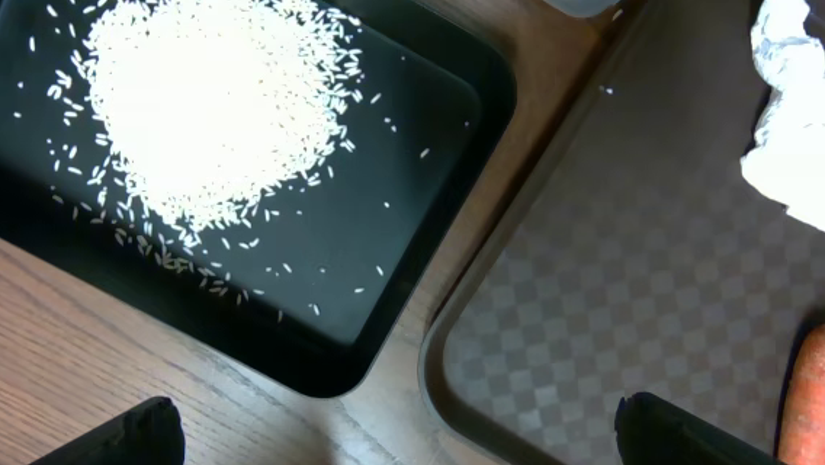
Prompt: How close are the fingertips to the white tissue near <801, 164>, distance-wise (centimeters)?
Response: 27.0 centimeters

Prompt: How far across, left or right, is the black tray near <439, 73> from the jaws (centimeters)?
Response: right: 2.3 centimeters

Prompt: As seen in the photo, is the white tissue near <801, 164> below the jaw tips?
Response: no

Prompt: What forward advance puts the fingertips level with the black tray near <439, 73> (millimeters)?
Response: 193 millimeters

